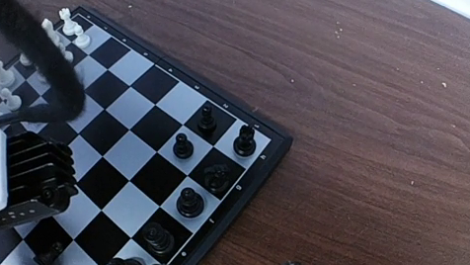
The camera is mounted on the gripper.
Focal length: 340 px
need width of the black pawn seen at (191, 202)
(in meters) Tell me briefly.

0.020 m

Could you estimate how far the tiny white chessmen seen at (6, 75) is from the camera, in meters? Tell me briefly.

Somewhere near 0.288 m.

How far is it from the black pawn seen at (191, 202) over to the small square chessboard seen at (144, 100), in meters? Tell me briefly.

~0.104 m

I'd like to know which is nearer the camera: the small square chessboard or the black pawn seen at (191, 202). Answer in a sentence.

The black pawn is closest.

